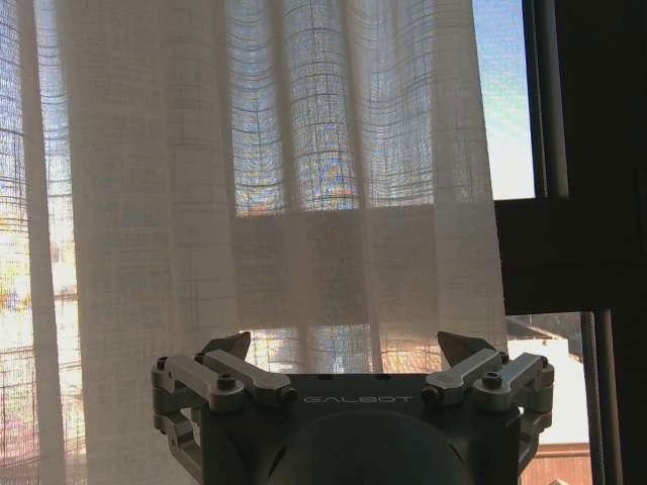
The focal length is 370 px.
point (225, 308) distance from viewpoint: 37 inches
